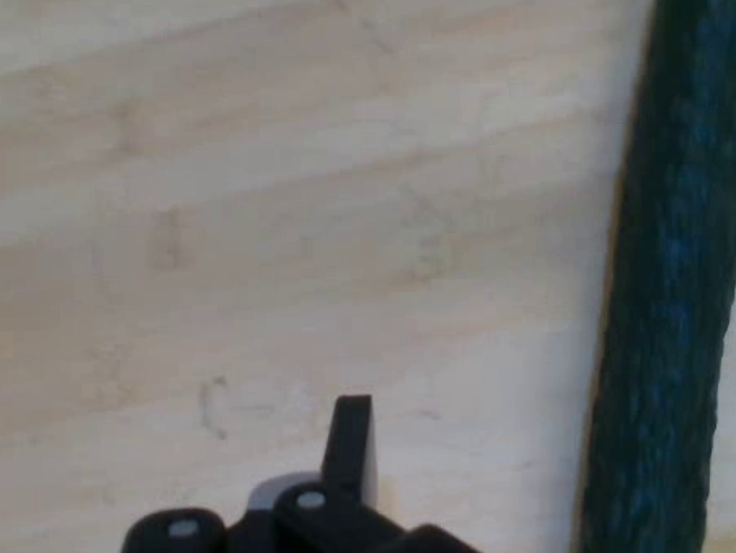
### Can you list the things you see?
I see a dark green cucumber, a pale wooden surface and part of a black gripper.

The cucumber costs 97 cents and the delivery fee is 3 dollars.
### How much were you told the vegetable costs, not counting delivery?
It costs 97 cents.

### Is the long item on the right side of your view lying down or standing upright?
Lying down

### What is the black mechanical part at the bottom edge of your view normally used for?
It is normally used for gripping and picking up objects.

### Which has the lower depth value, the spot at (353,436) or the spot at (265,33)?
The spot at (353,436)

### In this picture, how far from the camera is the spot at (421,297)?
13.5 inches

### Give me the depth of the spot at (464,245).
13.6 inches

